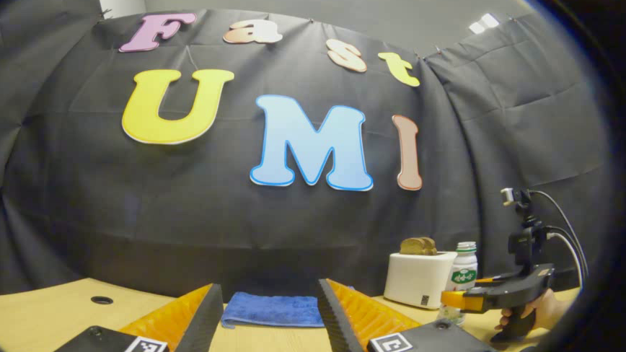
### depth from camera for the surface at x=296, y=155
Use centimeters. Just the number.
65.9

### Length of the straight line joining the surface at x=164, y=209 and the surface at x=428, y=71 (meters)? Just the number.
1.525

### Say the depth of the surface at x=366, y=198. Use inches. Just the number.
27.5

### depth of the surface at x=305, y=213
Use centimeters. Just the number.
62.0

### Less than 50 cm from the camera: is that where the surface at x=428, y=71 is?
no

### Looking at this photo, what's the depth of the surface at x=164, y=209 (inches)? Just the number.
19.7

